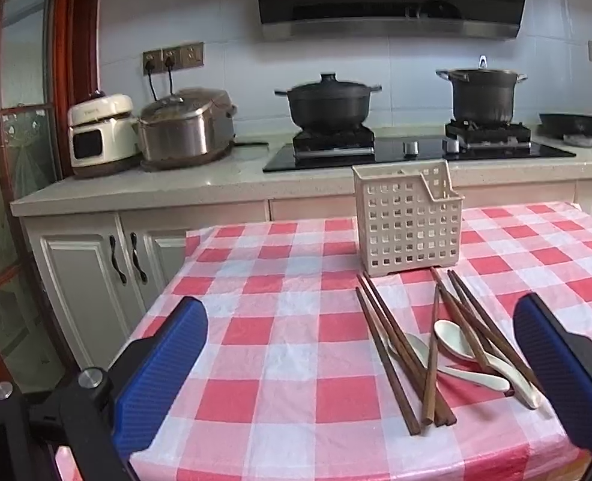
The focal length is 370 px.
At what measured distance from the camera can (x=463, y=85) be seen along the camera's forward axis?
89.7 centimetres

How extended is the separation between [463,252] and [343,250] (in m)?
0.201

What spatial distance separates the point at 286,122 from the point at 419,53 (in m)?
0.547

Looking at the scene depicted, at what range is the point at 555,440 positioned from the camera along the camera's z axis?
217 mm

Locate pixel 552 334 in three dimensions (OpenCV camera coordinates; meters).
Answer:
(0.068, 0.028, 0.081)

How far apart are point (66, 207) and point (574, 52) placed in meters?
1.873

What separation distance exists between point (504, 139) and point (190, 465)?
3.377 ft

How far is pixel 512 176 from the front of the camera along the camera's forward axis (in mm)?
705

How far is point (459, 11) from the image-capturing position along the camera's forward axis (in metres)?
0.964

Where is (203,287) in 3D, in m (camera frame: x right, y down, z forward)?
(-0.143, 0.074, 0.556)

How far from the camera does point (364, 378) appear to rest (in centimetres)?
34.2

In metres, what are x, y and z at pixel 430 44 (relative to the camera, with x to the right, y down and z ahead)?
(0.466, -0.702, 1.134)

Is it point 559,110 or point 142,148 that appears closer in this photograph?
point 142,148

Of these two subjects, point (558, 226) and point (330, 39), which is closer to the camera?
point (558, 226)

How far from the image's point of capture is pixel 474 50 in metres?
1.121

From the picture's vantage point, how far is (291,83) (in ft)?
4.066

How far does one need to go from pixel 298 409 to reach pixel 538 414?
213 mm

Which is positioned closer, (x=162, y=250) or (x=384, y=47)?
(x=162, y=250)

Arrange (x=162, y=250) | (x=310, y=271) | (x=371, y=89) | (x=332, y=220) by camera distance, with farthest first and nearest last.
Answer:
(x=371, y=89) > (x=162, y=250) > (x=332, y=220) > (x=310, y=271)

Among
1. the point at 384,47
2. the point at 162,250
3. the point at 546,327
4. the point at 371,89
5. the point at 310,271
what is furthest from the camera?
the point at 384,47

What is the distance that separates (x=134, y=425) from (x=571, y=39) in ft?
5.645

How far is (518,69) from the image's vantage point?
112.5 cm

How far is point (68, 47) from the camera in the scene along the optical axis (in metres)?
1.148
